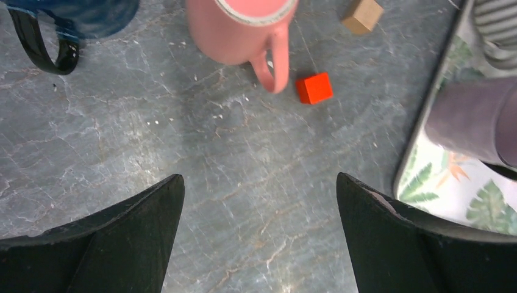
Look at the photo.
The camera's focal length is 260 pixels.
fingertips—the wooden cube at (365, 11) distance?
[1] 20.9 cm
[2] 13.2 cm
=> [1] 20.9 cm
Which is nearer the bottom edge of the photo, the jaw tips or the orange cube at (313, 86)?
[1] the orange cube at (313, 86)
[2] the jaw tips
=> [2] the jaw tips
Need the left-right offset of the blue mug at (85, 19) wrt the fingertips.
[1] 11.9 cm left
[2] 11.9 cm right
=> [1] 11.9 cm left
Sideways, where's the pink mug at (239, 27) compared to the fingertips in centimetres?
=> 1.1 cm left
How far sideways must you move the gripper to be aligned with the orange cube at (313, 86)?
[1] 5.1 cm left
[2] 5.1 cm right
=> [2] 5.1 cm right
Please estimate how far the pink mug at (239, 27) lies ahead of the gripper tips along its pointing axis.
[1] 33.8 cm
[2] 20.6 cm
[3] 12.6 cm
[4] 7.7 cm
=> [4] 7.7 cm
